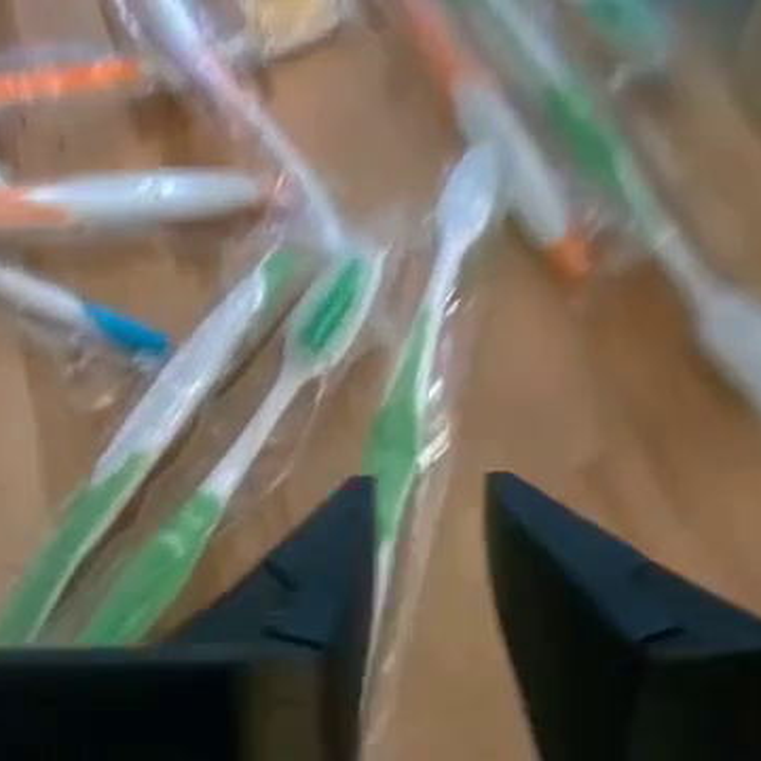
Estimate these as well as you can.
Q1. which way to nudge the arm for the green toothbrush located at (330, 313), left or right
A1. left

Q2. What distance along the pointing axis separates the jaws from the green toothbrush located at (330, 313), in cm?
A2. 4.4

